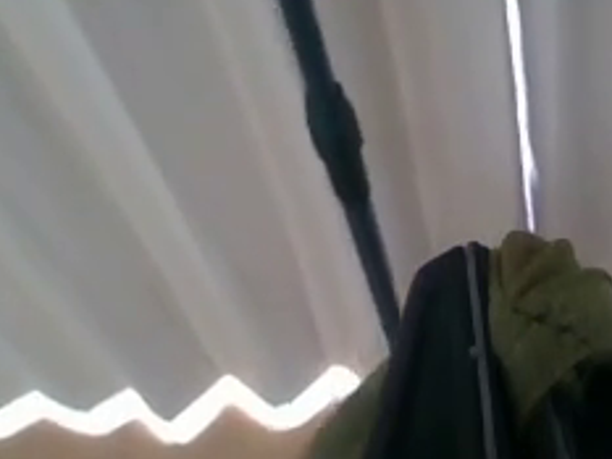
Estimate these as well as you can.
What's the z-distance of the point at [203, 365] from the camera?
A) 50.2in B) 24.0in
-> A
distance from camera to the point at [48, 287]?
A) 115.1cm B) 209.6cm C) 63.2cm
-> A
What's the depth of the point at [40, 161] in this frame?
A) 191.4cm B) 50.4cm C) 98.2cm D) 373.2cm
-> C
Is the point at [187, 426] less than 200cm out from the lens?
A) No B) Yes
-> B
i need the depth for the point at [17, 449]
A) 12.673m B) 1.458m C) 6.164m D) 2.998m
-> B
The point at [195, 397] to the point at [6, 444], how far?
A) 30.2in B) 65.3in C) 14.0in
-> C
